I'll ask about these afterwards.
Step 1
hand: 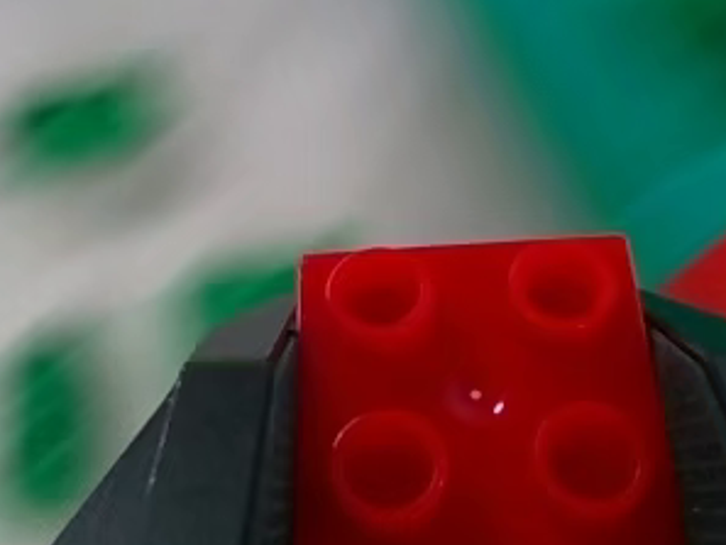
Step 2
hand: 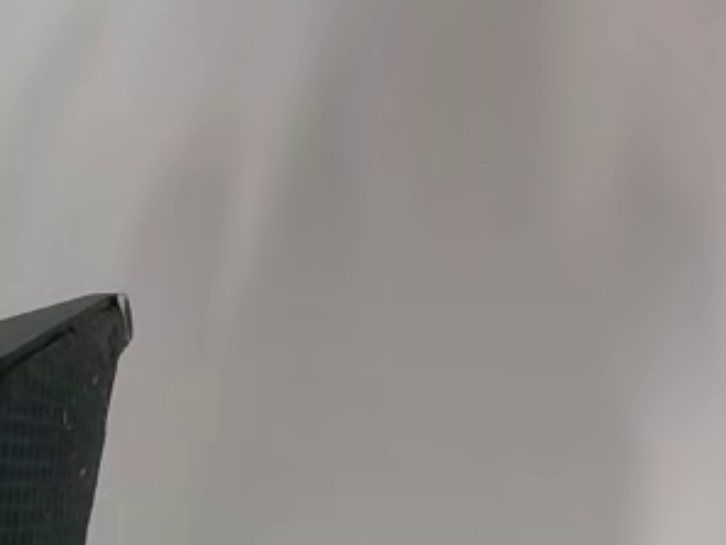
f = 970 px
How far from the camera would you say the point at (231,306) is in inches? ~7.6 inches
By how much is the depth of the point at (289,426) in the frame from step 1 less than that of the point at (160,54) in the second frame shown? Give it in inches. 5.6 inches
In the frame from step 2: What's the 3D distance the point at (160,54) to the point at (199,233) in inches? ~1.9 inches
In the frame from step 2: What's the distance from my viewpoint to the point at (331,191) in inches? ~8.0 inches
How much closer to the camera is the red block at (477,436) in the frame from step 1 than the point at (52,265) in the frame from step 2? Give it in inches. 4.7 inches
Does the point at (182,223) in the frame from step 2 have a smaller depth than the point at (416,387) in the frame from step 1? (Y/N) N
